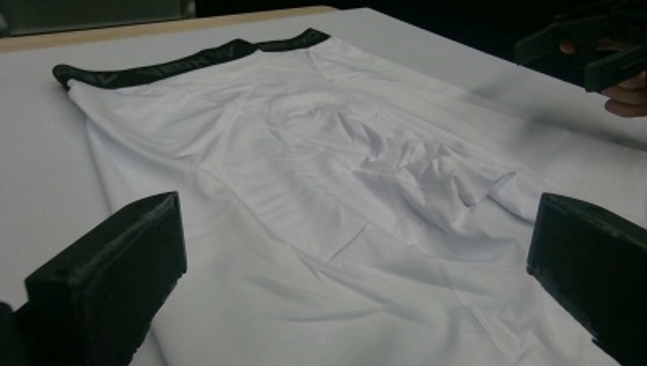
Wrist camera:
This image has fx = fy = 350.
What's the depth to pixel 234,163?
roughly 24.7 cm

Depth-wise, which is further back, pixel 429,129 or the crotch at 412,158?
pixel 429,129

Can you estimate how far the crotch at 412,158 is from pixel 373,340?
roughly 13.9 cm

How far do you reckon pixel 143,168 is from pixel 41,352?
roughly 19.0 cm

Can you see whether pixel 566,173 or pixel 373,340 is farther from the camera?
pixel 566,173

